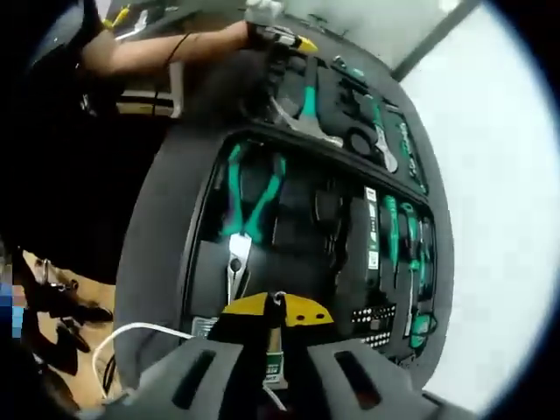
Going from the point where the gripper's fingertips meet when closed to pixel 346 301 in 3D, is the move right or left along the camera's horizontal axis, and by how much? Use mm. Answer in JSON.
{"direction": "right", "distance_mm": 58}

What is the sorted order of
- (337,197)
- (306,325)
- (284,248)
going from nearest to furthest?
1. (306,325)
2. (284,248)
3. (337,197)

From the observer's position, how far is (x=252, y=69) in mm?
220

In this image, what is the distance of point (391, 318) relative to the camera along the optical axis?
17.2 centimetres

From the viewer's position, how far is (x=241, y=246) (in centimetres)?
14.9

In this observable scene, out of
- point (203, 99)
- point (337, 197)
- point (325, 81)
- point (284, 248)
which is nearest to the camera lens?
point (284, 248)

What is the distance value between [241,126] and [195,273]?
5.80 inches

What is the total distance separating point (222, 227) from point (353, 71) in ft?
1.86

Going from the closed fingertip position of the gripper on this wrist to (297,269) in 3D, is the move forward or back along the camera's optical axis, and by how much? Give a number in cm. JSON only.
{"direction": "forward", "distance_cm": 3.0}

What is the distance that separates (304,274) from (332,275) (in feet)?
0.10

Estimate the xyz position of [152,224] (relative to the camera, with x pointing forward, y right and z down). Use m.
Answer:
(0.155, -0.126, 0.015)

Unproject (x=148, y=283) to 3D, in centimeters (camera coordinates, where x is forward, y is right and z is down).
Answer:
(13.6, -12.5, 7.2)

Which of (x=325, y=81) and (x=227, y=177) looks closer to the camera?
(x=227, y=177)

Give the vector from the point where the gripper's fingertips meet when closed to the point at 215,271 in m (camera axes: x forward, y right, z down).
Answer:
(0.007, -0.061, -0.006)

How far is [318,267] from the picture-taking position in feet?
0.54

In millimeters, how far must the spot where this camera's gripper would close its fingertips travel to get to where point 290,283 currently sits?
26

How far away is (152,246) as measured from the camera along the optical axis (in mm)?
149

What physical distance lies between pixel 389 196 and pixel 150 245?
11.90 inches

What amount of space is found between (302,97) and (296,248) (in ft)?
0.68

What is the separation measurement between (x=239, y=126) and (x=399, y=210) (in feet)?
0.79

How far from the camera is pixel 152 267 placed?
143 mm

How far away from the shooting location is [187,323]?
0.11 meters

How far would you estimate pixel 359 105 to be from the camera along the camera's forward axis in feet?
0.91

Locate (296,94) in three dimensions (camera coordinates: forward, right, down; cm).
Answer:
(22.5, 2.5, -16.2)

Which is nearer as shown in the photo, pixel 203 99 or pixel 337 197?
pixel 337 197

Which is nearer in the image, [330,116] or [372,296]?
[372,296]

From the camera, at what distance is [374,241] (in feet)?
0.64
